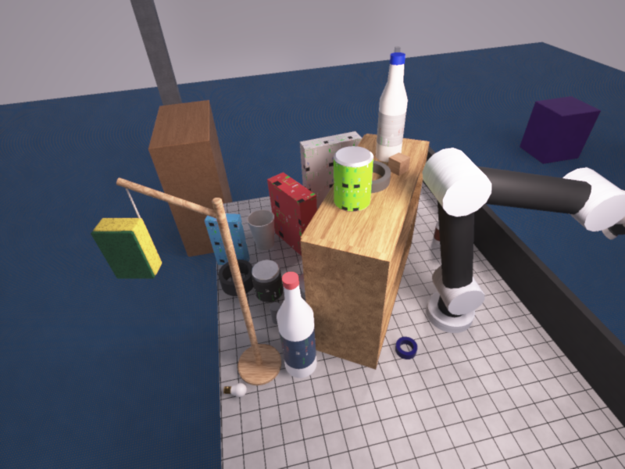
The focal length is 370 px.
[request] Given the box at (291,209) and the bottle at (392,111), return the one farther from the camera.
[reply] box
[request] camera to the bulb at (236,390) distance pls
(Unit: centimeters) Number only.
[reply] 81.4
[request] Please determine whether the point at (215,174) is closer to the camera than the block at (398,163). Reply YES or NO.
[reply] NO
[request] Given the point at (218,239) and the point at (34,311), return the one closer to the camera.
[reply] point at (218,239)
[request] In terms of distance from the camera, does the point at (311,334) exceed the point at (77,395)? Reply YES or NO.
[reply] NO
[request] Of the point at (216,382) and the point at (95,265), which has the smaller depth?
[reply] point at (216,382)
[request] Work out how far the point at (77,395) is from the block at (398,163). (Unit: centimeters) Number only.
[reply] 178.1
